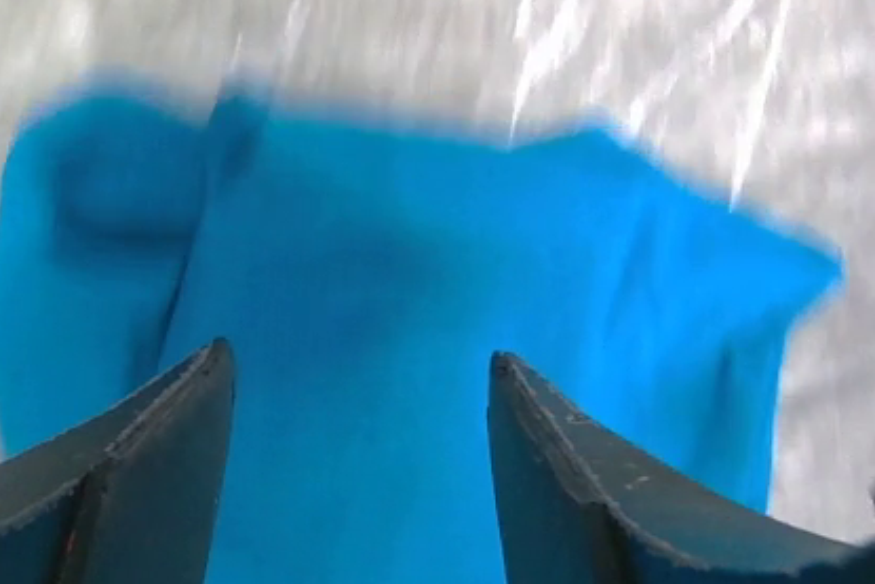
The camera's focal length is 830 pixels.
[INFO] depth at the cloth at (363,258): 20.5 cm.
